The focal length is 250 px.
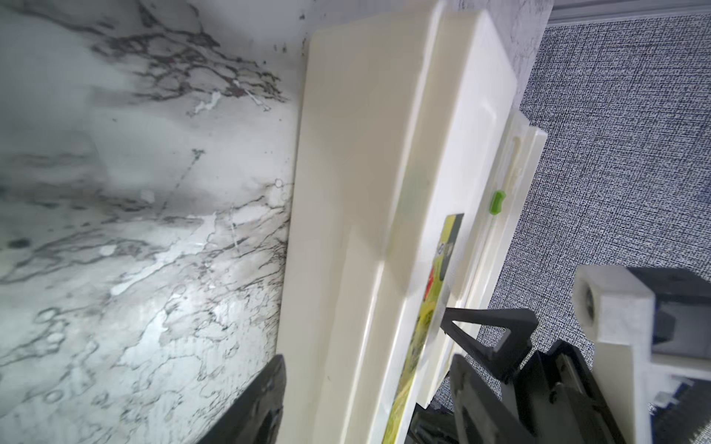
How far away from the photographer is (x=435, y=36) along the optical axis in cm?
8.5

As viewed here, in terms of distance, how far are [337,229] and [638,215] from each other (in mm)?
653

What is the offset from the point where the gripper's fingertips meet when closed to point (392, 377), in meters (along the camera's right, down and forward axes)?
(0.016, 0.026, 0.038)

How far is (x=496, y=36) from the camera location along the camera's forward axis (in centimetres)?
8.9

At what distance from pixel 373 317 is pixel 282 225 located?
0.243ft

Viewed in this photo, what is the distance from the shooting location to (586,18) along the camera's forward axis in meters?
0.483

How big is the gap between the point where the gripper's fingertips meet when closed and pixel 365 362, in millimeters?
41

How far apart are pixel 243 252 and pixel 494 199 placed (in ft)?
0.712

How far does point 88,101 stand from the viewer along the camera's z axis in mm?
78

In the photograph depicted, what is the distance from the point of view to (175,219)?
10.6cm

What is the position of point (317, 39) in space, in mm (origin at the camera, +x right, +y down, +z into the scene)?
(-22, -86, 121)

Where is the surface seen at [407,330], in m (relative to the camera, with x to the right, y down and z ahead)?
(0.023, 0.049, 0.125)

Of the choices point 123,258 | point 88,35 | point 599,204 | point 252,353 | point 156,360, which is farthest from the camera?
point 599,204

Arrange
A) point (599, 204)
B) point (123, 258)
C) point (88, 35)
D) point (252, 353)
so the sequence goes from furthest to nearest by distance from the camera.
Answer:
point (599, 204), point (252, 353), point (123, 258), point (88, 35)

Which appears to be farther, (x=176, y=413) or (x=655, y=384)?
(x=176, y=413)

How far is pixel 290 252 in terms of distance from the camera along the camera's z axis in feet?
0.506

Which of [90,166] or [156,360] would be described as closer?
[90,166]

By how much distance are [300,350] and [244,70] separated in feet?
0.491

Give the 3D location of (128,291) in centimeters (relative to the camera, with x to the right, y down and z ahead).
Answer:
(-9.6, 2.5, 10.2)

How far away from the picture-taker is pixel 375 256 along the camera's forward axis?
115mm

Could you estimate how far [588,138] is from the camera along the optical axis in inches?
20.05

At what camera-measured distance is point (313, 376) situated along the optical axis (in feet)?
0.517

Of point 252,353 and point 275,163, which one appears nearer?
point 275,163

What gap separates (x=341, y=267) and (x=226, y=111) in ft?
0.281

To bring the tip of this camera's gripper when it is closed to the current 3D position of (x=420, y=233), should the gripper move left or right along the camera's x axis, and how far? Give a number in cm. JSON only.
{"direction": "right", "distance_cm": 2.2}

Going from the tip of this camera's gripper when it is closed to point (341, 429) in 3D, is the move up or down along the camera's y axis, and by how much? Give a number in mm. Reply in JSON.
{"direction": "down", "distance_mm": 60}

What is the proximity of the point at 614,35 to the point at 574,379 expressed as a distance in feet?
2.066
